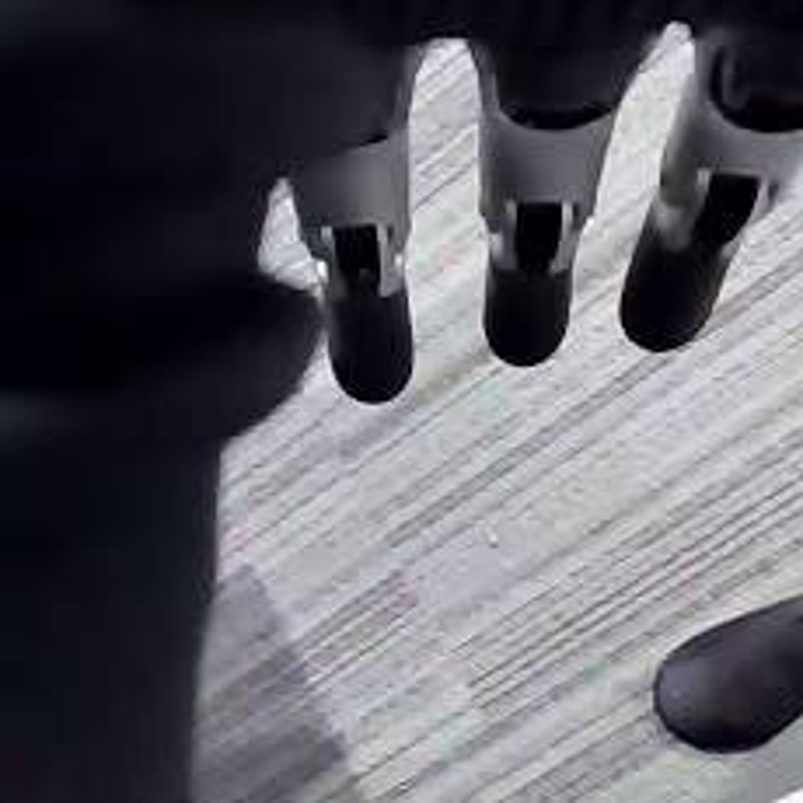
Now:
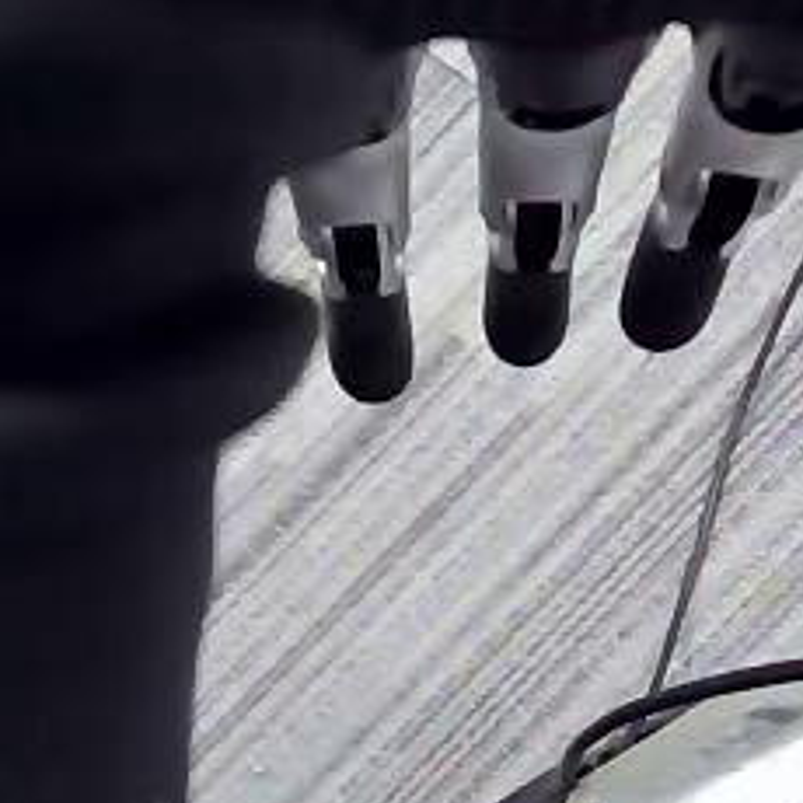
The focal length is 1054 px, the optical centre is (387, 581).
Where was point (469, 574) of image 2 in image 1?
[756, 382]
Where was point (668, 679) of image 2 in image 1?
out of view
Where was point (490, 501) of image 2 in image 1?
[797, 307]
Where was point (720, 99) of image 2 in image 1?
on the gripper
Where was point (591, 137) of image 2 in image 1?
on the gripper
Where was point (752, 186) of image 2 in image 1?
on the gripper
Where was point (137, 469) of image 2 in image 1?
on the gripper
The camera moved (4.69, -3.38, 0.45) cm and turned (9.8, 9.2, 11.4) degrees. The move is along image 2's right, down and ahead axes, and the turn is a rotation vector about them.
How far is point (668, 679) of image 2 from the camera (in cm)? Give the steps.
In image 1: out of view, so can't triangulate
Estimated depth ≈ 61.4 cm
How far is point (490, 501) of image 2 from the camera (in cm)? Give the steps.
In image 1: (797, 307)
Lens distortion: small
Without the rotation = (797, 307) rotated by (-9.8, -9.2, -11.4) degrees = (563, 447)
Disparity in x = 563 − 490 = 73 px
Pixels from centre = 563 − 387 = 176 px
Depth = (focal length × move right − pixels from centre × move ahead) / disparity = (1054 × 4.69 − 176 × 0.45) / 73 = (4943.26 − 79.2) / 73 = 4864.06 / 73 = 66.6 cm
